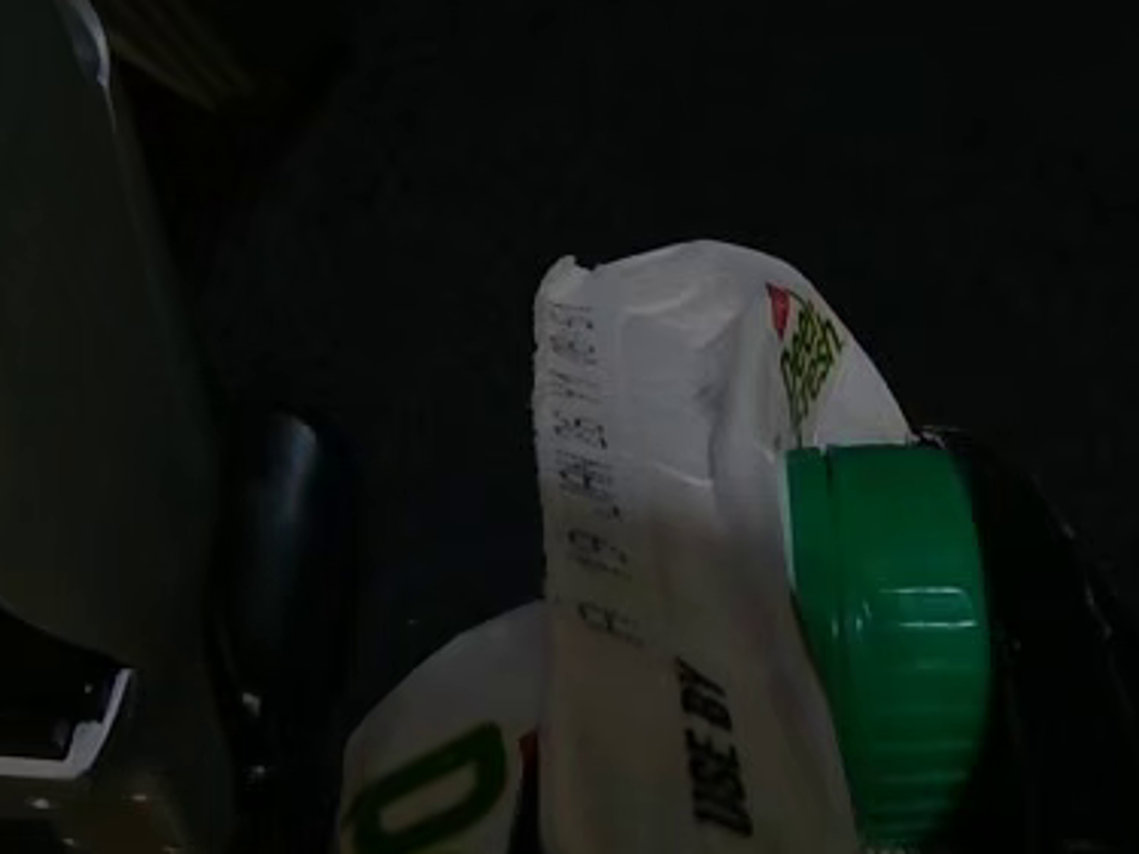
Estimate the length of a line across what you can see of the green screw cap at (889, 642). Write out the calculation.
Real span ≈ 1.0 cm
Opposite edges: (811, 657), (987, 625)
Apparent span = √((987 − 811)² + (657 − 625)²) = 179 px
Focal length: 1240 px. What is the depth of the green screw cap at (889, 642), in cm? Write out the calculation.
Distance = focal length × real span ÷ apparent span = 1240 × 1.0 ÷ 179 = 6.9 cm
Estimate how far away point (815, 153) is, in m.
0.559
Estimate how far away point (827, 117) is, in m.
0.563
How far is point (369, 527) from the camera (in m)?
0.498
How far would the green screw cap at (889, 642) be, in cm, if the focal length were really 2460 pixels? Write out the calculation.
Distance = focal length × real span ÷ apparent span = 2460 × 1.0 ÷ 179 = 13.7 cm
